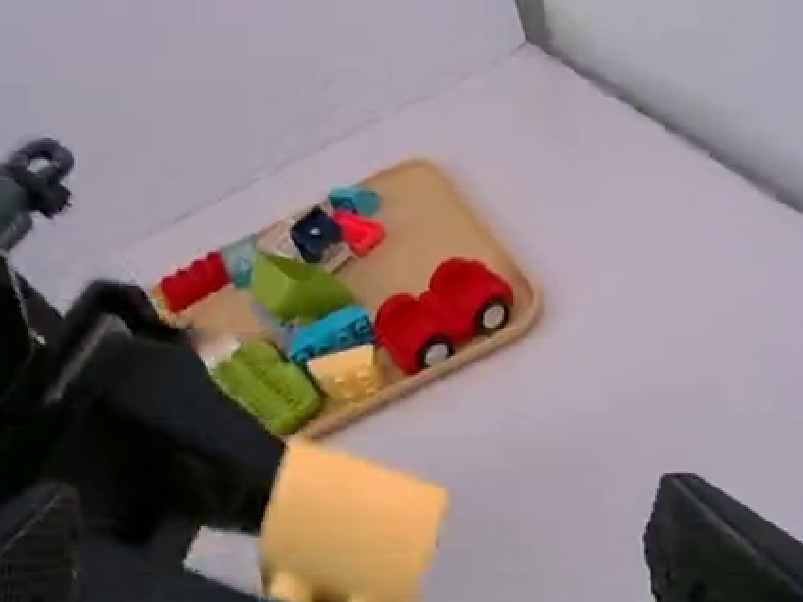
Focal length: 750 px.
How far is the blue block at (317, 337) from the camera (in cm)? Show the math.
Actual size ≈ 6.3 cm
Opposite edges: (286, 346), (370, 322)
Size in pixels = sqrt((370 - 286)^2 + (346 - 322)^2) = 87 px
Distance = focal length * actual size / size in pixels = 750 * 6.3 / 87 = 54.3 cm
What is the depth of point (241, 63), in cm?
76.0
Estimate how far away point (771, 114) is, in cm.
52.0
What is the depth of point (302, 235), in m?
0.61
